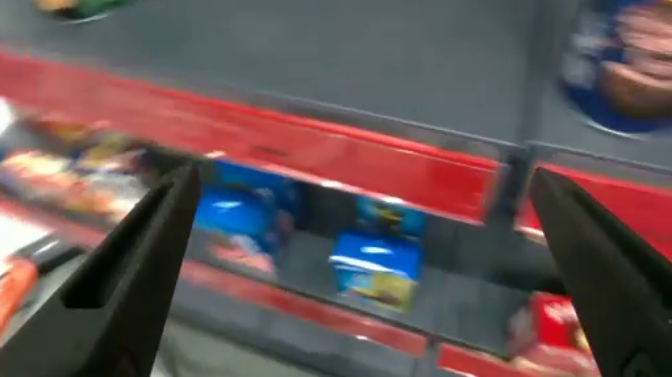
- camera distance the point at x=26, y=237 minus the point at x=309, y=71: 39.3 in
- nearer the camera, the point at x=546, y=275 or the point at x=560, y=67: The point at x=560, y=67
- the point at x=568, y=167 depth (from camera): 8.4 in
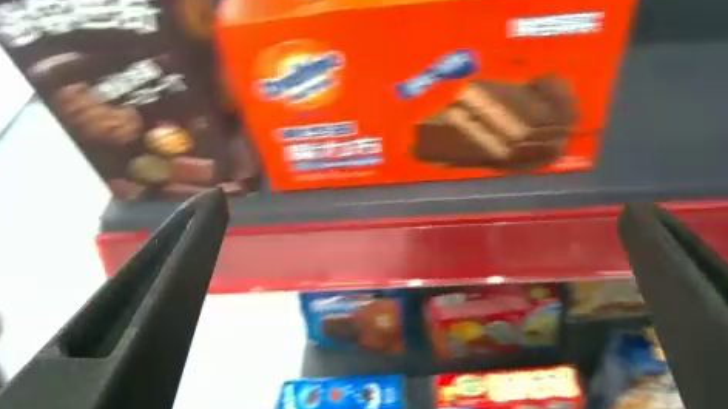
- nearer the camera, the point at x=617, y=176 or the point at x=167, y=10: The point at x=167, y=10
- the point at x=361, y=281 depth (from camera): 11.3 in
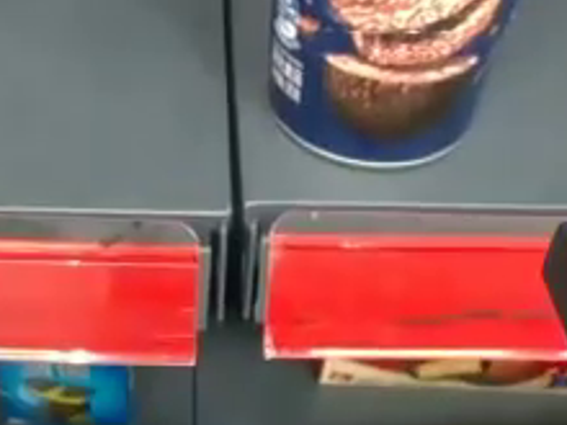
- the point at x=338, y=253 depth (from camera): 10.0 in
